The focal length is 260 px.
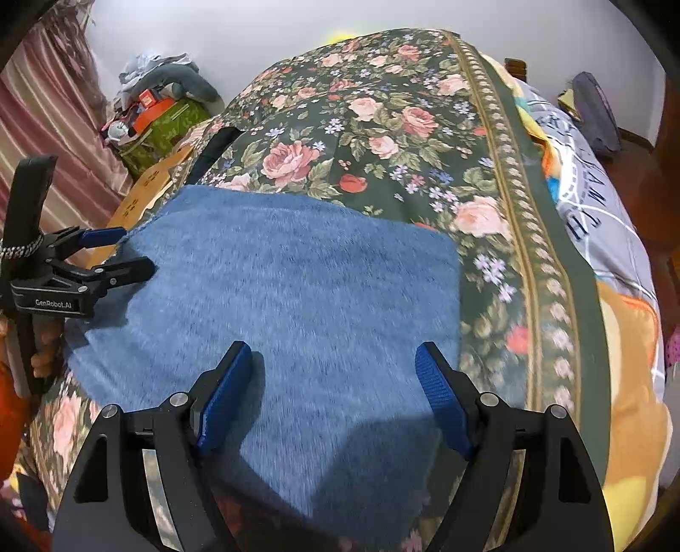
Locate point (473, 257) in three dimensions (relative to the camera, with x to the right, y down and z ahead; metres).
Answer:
(0.110, -0.018, 0.182)

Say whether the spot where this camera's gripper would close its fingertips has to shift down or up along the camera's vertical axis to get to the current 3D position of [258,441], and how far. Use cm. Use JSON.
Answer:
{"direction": "down", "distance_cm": 3.1}

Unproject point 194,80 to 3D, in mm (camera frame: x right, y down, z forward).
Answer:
(-840, -1223, 1075)

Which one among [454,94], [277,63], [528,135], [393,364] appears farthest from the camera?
[277,63]

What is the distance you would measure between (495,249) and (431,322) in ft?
0.341

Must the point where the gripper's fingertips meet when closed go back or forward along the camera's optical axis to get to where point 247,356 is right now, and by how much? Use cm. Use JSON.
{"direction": "back", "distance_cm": 2.0}

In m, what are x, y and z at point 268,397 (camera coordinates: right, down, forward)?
(-0.028, 0.052, 0.105)

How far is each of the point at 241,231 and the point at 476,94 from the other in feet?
1.202

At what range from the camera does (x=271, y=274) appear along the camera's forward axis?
0.146m

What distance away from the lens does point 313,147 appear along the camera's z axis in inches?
10.23

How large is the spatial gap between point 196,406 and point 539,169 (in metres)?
0.349

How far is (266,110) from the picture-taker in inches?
20.58

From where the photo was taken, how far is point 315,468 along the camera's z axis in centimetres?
8.4

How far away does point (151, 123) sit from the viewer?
3.361 ft

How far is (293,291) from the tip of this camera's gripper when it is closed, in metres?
0.039

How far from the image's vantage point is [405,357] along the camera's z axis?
0.116 metres

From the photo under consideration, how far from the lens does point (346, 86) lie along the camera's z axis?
390mm

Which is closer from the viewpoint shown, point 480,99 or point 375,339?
point 375,339

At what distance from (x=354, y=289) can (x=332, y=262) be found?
0.065 feet

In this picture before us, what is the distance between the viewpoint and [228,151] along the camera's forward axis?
0.993ft

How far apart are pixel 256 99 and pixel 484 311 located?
685 millimetres

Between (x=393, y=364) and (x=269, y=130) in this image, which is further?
(x=269, y=130)

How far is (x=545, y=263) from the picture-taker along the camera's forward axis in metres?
0.146

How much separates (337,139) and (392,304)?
21.1cm

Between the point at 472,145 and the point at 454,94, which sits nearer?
the point at 472,145

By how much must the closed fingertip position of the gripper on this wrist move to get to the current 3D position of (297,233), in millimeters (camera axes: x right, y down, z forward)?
(-22, -65, 26)

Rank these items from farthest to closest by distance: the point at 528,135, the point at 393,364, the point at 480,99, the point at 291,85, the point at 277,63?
1. the point at 277,63
2. the point at 291,85
3. the point at 480,99
4. the point at 528,135
5. the point at 393,364
